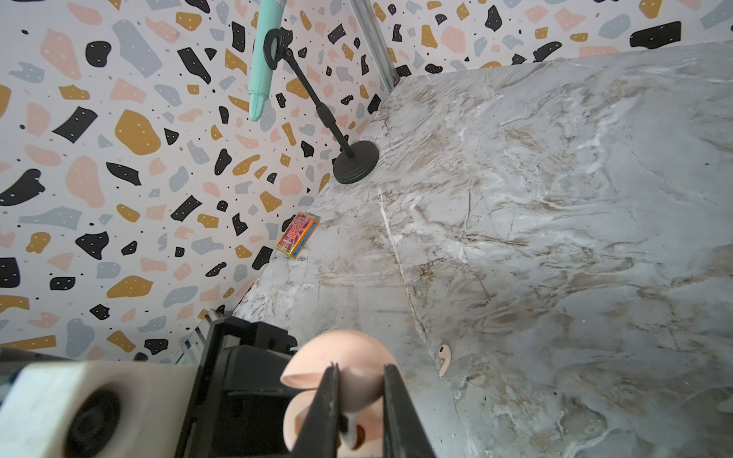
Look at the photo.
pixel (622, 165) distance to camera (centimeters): 36
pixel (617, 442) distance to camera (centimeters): 24
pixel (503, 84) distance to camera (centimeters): 54
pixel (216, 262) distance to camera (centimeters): 58
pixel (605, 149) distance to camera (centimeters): 38
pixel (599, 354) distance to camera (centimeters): 27
